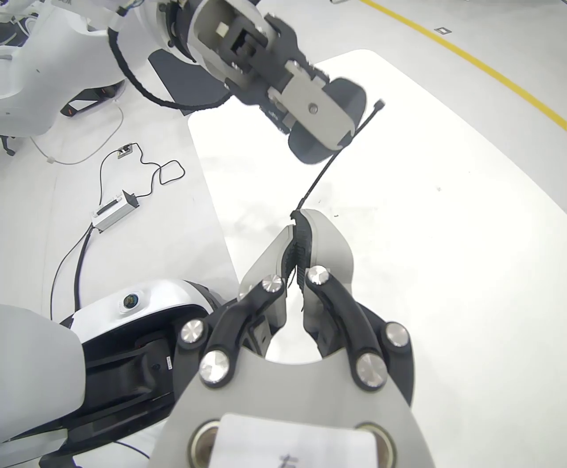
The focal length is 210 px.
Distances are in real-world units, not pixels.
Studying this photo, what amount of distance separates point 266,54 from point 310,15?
113.78 inches

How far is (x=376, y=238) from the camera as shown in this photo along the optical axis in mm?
376

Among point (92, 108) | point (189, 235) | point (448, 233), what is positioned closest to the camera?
point (448, 233)

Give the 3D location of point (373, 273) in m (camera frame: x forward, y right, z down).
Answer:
(0.350, 0.131, 0.081)

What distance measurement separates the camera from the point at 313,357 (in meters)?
0.306

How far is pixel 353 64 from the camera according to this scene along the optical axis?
1.968 feet

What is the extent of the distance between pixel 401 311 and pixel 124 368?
82.3 centimetres

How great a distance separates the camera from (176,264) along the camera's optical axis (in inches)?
42.33

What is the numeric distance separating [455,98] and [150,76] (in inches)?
104.70

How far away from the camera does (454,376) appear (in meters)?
0.280

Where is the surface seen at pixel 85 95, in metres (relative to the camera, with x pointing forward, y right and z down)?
(1.724, -1.890, -1.155)

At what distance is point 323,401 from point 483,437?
380 mm

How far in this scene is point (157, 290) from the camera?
691mm

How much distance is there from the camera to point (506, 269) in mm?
333

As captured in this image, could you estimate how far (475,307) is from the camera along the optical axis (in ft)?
1.036

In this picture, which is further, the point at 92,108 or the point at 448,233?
the point at 92,108

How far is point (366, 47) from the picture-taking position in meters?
1.752

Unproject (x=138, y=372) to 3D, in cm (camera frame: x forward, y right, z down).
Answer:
(63.2, -50.0, 47.6)

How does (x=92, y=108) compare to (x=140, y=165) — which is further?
(x=92, y=108)

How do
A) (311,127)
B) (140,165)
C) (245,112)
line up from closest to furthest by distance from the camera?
(311,127) < (245,112) < (140,165)

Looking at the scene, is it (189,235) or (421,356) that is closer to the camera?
(421,356)

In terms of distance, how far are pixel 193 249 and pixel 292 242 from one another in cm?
113.3

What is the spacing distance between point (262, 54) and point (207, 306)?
74.8 centimetres
